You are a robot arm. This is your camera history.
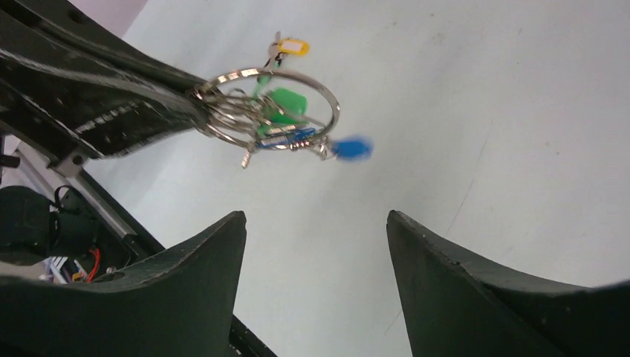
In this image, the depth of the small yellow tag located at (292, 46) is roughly 0.462 meters.
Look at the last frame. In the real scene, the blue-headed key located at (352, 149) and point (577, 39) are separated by 0.271 meters, point to point.
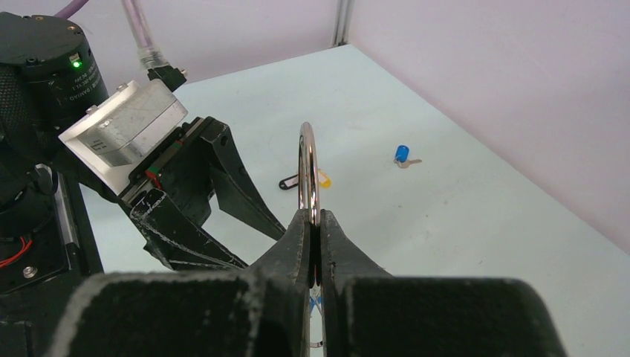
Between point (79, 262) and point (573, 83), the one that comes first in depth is point (79, 262).
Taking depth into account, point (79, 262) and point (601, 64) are 0.793 meters apart.
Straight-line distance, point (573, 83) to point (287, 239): 0.607 meters.
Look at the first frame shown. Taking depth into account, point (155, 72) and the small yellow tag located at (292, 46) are 0.336 meters apart.
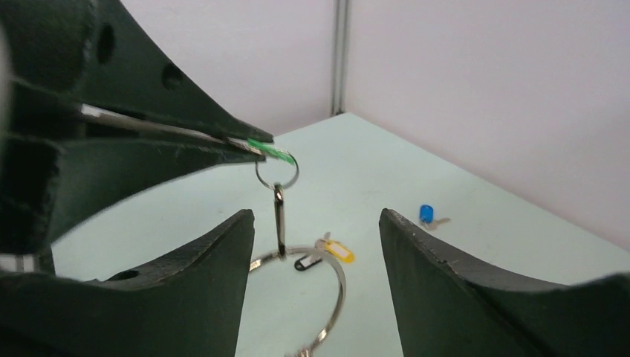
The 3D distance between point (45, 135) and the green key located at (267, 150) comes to 0.090 meters.
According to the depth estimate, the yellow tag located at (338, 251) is 0.481 meters from the camera.
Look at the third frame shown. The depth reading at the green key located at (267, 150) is 0.146 meters.
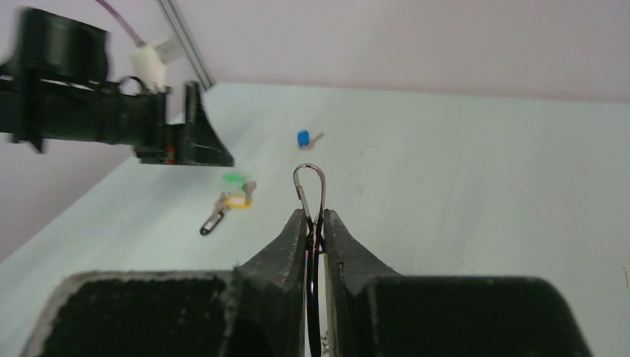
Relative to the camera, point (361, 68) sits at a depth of 0.665 meters.
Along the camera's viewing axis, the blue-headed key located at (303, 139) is 0.600 meters out.
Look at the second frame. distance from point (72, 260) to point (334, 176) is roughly 0.401 meters
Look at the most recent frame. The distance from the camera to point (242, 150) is 0.636 meters.
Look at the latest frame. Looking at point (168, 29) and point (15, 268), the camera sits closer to point (15, 268).
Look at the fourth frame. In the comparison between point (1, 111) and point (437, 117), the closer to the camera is point (1, 111).
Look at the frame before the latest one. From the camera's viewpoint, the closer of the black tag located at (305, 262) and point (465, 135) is the black tag located at (305, 262).
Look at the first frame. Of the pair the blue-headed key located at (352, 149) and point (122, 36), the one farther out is point (122, 36).
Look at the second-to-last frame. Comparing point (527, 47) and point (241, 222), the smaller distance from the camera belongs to point (241, 222).
